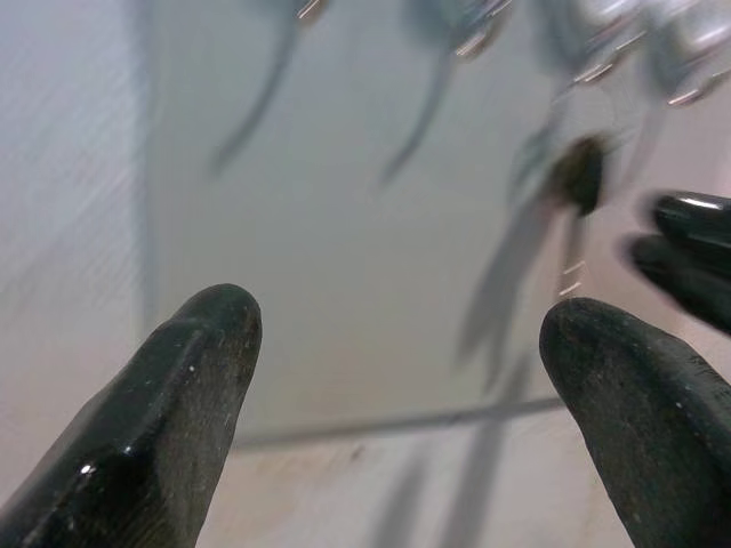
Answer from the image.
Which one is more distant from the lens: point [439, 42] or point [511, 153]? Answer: point [511, 153]
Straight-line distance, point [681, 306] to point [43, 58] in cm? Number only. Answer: 24.2
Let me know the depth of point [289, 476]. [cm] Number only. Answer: 21.4
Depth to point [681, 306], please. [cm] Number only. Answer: 18.7
